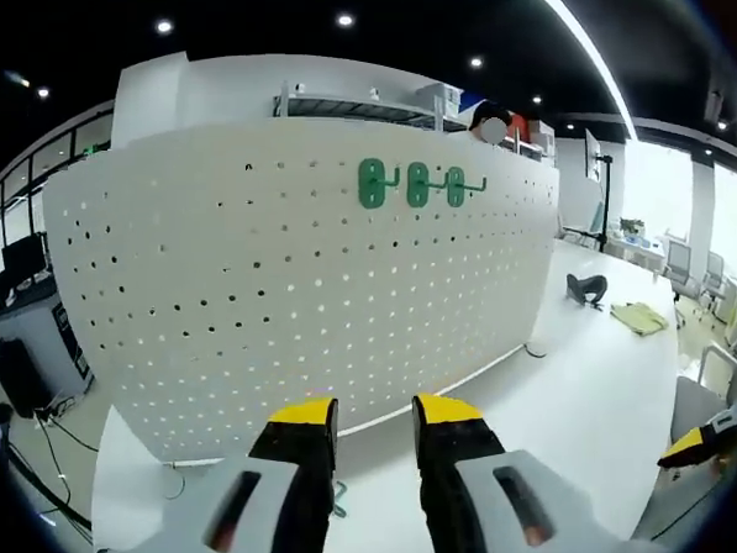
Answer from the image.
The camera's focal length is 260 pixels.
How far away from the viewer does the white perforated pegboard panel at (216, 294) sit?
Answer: 18.9 centimeters
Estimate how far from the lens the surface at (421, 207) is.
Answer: 25.0 centimeters
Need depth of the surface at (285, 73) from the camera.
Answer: 194.8 centimeters
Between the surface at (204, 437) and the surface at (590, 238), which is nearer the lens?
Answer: the surface at (204, 437)
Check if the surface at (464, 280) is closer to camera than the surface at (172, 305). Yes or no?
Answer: no
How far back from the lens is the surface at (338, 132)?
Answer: 19.1 centimeters
